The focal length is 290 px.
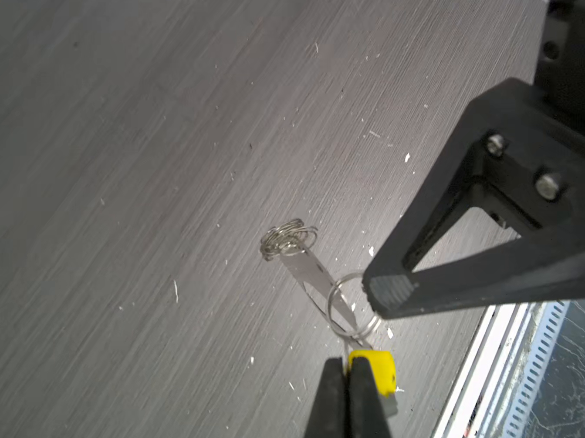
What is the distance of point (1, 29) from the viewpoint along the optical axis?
379 mm

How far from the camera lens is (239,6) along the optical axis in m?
0.40

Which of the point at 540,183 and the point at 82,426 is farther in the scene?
the point at 82,426

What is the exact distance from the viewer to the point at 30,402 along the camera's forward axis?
1.174 feet

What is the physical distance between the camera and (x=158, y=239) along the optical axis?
14.70 inches

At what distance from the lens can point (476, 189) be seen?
10.4cm

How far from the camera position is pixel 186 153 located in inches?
15.00

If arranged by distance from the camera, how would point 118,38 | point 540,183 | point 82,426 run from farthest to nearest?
point 118,38
point 82,426
point 540,183

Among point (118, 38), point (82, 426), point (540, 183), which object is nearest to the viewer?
point (540, 183)

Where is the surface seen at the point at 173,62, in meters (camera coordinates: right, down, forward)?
(-0.142, -0.182, 0.387)

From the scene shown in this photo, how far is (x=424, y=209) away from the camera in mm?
93

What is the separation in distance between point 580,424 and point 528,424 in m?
0.10

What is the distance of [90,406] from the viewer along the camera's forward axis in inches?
14.16

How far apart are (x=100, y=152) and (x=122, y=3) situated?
173 mm

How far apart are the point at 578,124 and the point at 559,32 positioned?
27 mm

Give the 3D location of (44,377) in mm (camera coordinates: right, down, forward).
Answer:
(-251, 153, 360)

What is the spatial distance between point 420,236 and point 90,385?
0.40 m

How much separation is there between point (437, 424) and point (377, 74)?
18.37 inches

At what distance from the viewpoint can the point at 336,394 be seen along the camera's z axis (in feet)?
0.25

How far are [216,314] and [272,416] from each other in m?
0.13

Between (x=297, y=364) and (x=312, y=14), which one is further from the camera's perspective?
(x=312, y=14)

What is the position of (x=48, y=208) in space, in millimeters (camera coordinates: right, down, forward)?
(-259, -12, 370)

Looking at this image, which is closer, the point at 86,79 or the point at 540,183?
the point at 540,183
